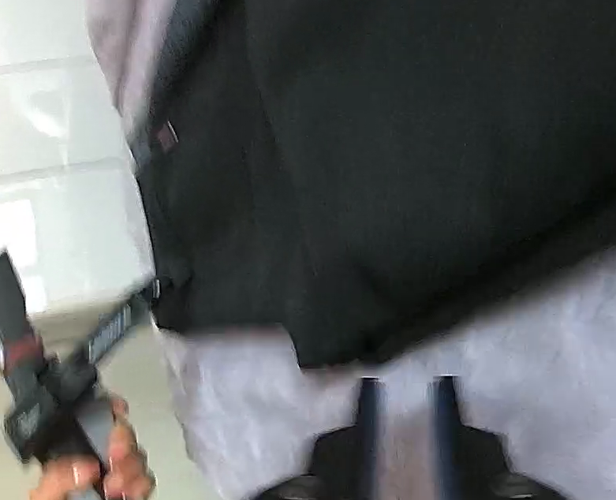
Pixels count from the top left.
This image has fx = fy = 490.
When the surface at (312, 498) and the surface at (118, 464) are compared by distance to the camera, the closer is the surface at (312, 498).
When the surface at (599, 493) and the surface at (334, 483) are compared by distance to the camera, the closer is the surface at (334, 483).
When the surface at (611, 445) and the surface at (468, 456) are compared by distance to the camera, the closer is the surface at (468, 456).
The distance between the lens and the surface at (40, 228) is 1463 mm.
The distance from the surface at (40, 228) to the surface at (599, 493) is 1685 mm.
